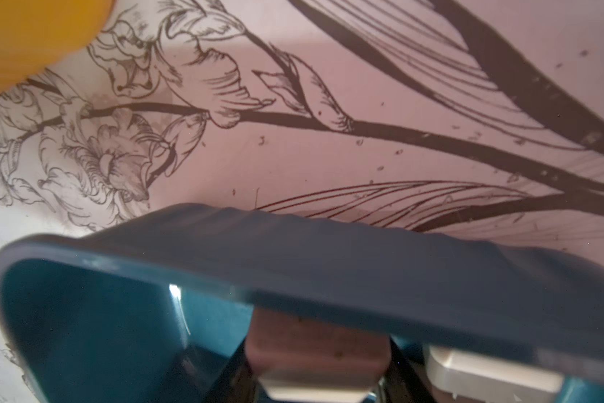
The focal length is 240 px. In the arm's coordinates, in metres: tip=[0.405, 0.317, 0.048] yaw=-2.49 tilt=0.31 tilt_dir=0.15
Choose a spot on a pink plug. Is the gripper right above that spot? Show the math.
Pink plug: at (316, 352)
Going straight down, the gripper lands at: (318, 344)
Gap right in the picture ~ 0.006 m
Gap up in the picture ~ 0.022 m (as if seen from straight overhead; perspective puts the point's pixel below the landing spot)
Picture right, in the arm's axes = (cos(yaw), sin(yaw)) = (cos(-2.49), sin(-2.49)) = (-0.795, -0.606)
Picture up, in the arm's axes = (-sin(yaw), cos(yaw)) = (0.606, -0.795)
Move = gap right * picture right + gap up * picture up = 0.006 * (-0.795, -0.606) + 0.022 * (0.606, -0.795) = (0.009, -0.021) m
Goal = tip + move = (0.405, 0.317) + (0.009, -0.021) = (0.414, 0.296) m
Length of the move = sqrt(0.009**2 + (-0.021)**2) = 0.023 m
Lined up (within 0.02 m)? 0.023 >= 0.02, so no
